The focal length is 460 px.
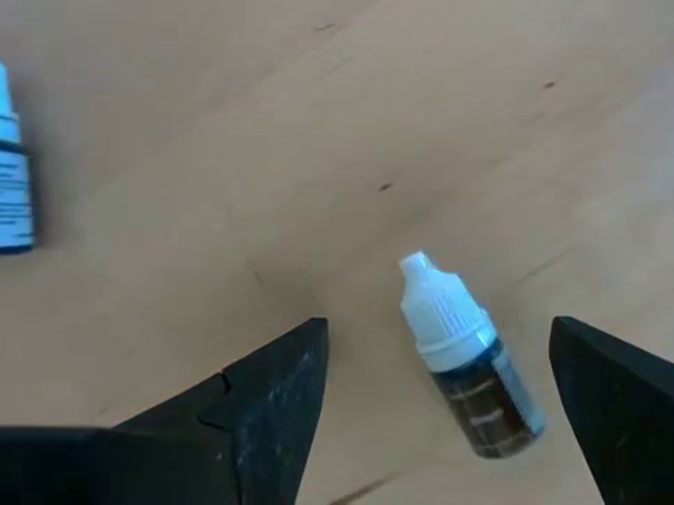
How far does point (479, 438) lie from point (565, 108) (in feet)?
0.302

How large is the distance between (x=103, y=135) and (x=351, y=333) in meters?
0.083

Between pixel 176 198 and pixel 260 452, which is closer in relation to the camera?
pixel 260 452

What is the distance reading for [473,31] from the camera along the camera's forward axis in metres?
0.121

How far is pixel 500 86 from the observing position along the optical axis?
0.121 meters

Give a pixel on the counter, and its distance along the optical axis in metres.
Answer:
[605,155], 0.122 metres

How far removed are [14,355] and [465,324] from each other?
117mm

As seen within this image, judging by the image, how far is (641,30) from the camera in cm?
12.0

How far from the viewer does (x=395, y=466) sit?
128mm

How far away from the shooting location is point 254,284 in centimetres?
12.5

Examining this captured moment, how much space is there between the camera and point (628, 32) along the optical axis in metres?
0.120

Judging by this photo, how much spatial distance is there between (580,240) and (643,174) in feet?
0.087

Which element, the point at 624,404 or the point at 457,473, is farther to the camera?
the point at 457,473

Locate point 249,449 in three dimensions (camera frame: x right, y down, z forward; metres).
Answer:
(-0.012, 0.028, 0.065)

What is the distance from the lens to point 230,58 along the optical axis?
0.400ft

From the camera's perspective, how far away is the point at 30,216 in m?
0.116

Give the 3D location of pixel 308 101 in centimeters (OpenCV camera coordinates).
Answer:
(-0.7, -4.0, 12.2)

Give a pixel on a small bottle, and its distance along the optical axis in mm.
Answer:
(472, 372), 107 mm
